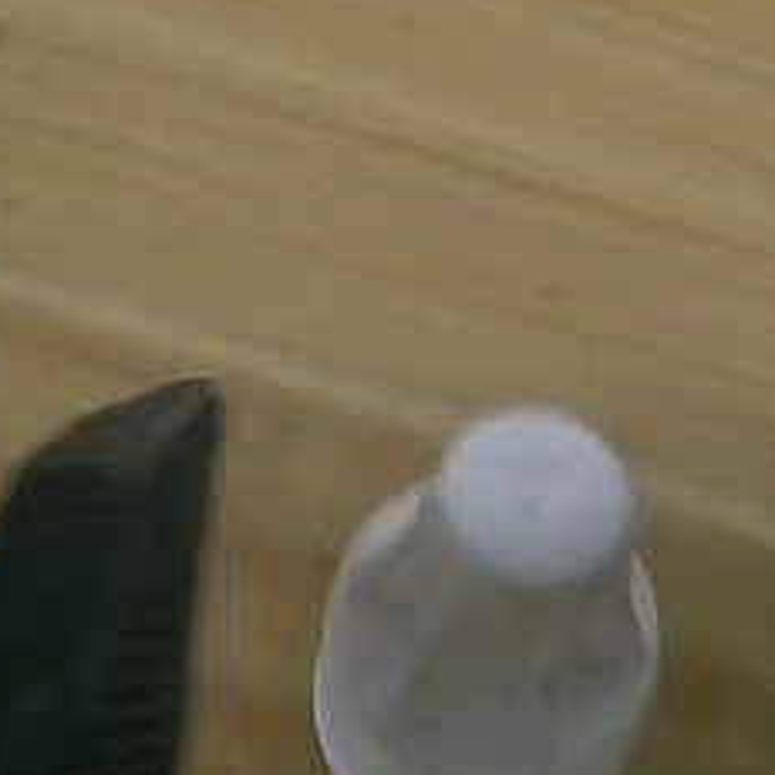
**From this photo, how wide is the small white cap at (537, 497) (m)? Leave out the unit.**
0.012

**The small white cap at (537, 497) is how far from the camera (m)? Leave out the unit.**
0.090

